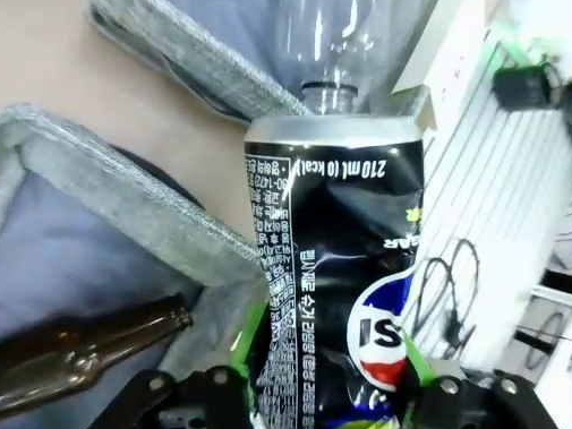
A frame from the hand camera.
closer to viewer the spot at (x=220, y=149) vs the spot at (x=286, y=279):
spot at (x=286, y=279)
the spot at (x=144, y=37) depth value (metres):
0.213
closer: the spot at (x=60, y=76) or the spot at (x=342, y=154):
spot at (x=342, y=154)
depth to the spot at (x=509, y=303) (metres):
0.674
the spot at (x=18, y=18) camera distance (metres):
0.231
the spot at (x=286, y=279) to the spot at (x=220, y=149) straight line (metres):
0.214
